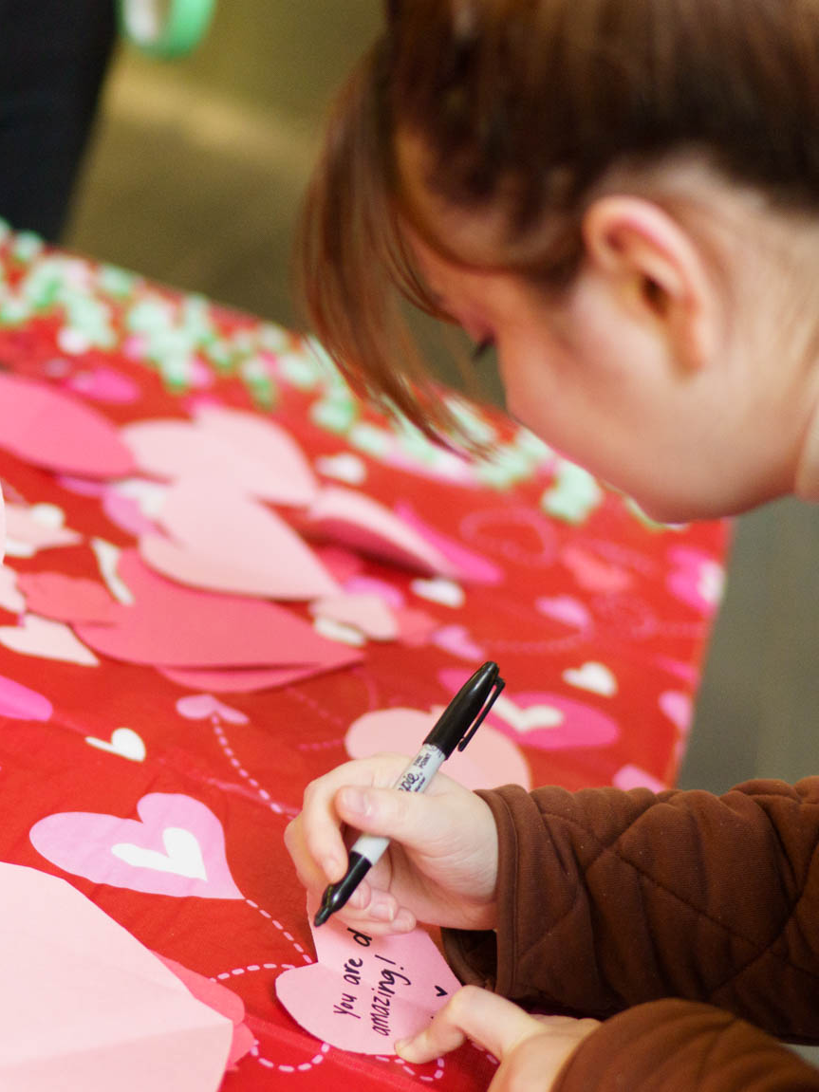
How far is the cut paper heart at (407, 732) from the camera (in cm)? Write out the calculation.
Edge pixels: (345, 738), (526, 759)
Physical size ≈ 12.4 cm
Size in the image = √((526 − 345)² + (759 − 738)²) = 182 px
Focal length ≈ 1430 px
Depth = focal length × physical size / size in the image = 1430 × 12.4 / 182 = 97.4 cm
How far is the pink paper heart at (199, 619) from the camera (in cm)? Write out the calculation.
Edge pixels: (119, 568), (362, 655)
Physical size ≈ 18.5 cm
Size in the image = √((362 − 119)² + (655 − 568)²) = 258 px
Depth = focal length × physical size / size in the image = 1430 × 18.5 / 258 = 102.5 cm
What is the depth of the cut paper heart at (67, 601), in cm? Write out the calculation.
Edge pixels: (18, 587), (119, 606)
Physical size ≈ 7.1 cm
Size in the image = √((119 − 18)² + (606 − 587)²) = 103 px
Depth = focal length × physical size / size in the image = 1430 × 7.1 / 103 = 98.6 cm
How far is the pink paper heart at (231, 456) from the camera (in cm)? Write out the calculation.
Edge pixels: (121, 433), (314, 476)
Physical size ≈ 18.2 cm
Size in the image = √((314 − 121)² + (476 − 433)²) = 198 px
Depth = focal length × physical size / size in the image = 1430 × 18.2 / 198 = 131.4 cm
